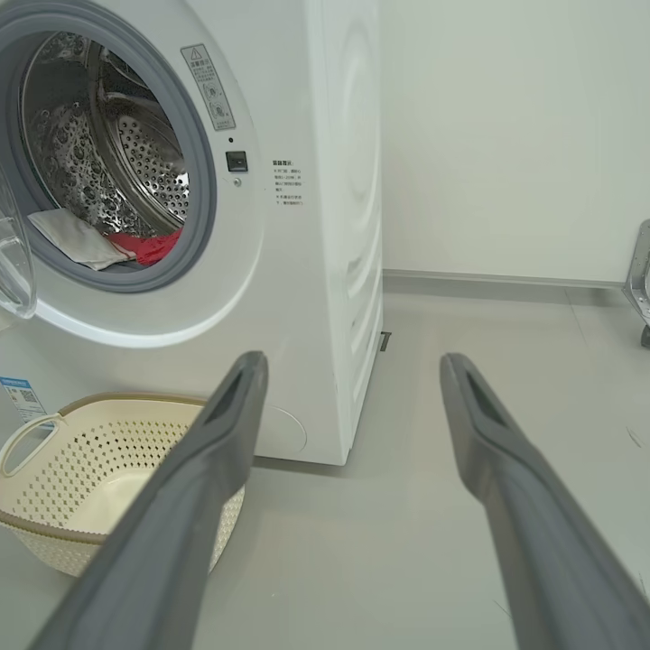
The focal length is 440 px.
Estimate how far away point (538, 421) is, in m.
0.714
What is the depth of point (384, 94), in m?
0.902
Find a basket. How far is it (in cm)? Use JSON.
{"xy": [114, 436], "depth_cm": 65.9}
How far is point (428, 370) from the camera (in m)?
0.859
